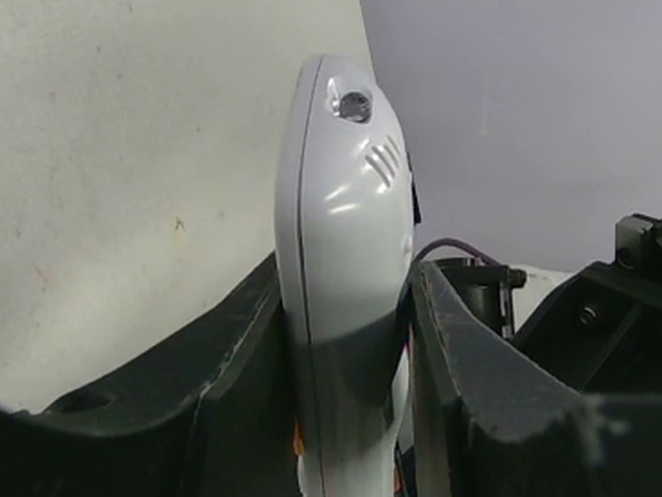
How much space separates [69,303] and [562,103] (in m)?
0.579

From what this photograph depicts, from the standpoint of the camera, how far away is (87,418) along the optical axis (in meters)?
0.069

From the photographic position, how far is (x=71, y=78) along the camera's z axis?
31.9 cm

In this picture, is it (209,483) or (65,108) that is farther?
(65,108)

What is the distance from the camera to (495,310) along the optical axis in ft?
1.592

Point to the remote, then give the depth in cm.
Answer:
(339, 152), 10.3 cm

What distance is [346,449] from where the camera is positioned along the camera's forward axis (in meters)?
0.137

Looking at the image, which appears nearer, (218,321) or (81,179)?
(218,321)

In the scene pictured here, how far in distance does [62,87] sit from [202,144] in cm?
11.5

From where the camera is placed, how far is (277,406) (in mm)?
114

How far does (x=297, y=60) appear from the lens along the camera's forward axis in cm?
55.9

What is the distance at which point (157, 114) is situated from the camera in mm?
379

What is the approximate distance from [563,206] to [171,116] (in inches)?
20.69

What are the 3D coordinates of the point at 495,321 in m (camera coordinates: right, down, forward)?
(0.113, 0.049, 0.484)

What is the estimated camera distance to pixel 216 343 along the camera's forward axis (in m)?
0.098

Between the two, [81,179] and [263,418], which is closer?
[263,418]

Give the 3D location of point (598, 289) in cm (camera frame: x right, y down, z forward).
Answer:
(7.7, 1.2, 20.1)

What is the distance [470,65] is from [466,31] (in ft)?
0.121
